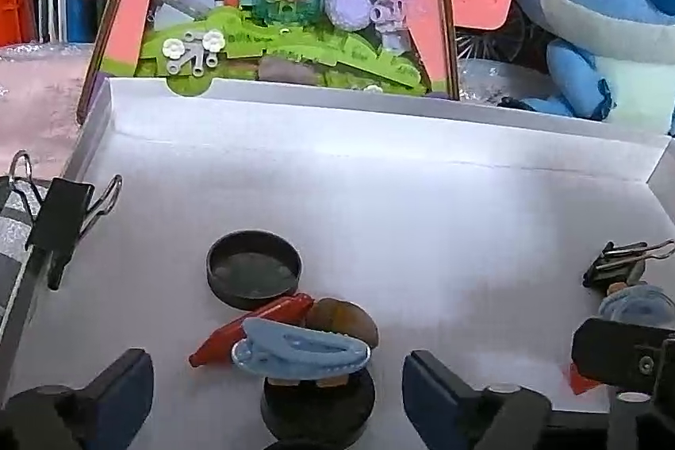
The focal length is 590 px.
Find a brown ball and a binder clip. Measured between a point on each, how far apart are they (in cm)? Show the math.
Brown ball: pixel (340, 317), depth ≈ 18.2 cm
Binder clip: pixel (67, 213), depth ≈ 18.0 cm
Difference across the image ≈ 9.2 cm
Depth difference = 18.2 - 18.0 = 0.2 cm
Straight-line distance = √(difference across the image² + depth difference²) = √(9.2² + 0.2²) = 9.2 cm
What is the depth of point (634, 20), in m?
0.231
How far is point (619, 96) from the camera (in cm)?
27.1
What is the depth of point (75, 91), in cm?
28.5
